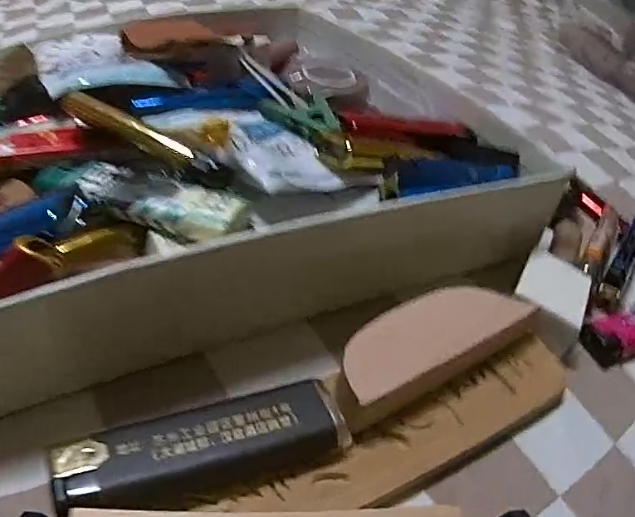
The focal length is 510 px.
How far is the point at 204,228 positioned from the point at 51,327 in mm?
57

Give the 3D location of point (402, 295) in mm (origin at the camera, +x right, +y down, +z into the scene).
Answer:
(34, 14, 199)

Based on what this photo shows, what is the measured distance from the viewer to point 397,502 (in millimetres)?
131

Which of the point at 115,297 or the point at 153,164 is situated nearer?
the point at 115,297

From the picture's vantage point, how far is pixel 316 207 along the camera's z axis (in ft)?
0.580

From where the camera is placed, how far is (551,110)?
0.413 meters

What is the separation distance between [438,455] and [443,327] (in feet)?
0.134

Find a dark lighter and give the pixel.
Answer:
(205, 455)

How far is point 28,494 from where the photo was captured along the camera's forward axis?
115 mm

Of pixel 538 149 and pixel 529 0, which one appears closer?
pixel 538 149

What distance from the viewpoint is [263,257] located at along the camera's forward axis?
0.476 feet

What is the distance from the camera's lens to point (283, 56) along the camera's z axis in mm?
293

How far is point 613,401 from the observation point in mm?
173

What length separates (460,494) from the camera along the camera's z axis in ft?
0.443

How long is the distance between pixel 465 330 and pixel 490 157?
0.110 meters

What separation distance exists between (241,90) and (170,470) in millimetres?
188

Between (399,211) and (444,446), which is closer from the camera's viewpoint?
(444,446)

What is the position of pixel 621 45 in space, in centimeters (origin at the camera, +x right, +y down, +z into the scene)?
(41.0, -31.2, 56.4)
